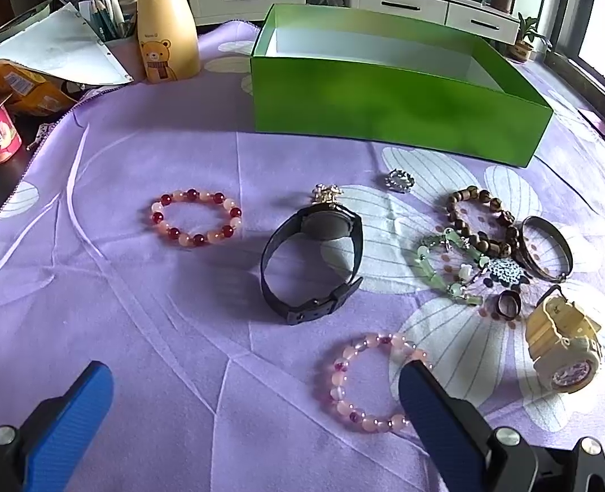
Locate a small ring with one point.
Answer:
[400,181]

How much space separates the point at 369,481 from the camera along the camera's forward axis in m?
0.136

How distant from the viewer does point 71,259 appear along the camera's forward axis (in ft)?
0.648

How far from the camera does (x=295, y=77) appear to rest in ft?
0.811

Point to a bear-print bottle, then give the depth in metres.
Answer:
[165,30], 0.308 metres

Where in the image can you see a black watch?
[323,222]

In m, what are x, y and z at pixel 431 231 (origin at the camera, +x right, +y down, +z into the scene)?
(0.092, -0.011, 0.234)

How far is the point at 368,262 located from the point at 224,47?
39.5 cm

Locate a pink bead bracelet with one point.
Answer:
[337,375]

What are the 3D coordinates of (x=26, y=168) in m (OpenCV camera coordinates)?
(-0.267, -0.082, 0.256)

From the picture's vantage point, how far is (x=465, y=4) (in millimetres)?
1519

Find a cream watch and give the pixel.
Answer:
(565,347)

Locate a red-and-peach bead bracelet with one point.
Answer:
[191, 195]

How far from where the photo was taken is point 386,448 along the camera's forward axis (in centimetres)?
14.6

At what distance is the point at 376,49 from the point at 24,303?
1.543 feet

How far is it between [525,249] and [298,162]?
0.191 metres

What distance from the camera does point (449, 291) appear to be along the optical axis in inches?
7.99

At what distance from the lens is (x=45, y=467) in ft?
0.167

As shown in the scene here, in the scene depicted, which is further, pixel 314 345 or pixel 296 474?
pixel 314 345

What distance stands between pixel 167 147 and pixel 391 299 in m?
0.218

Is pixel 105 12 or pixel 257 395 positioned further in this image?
pixel 105 12

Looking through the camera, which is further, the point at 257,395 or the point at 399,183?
the point at 399,183

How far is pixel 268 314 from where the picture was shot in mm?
188
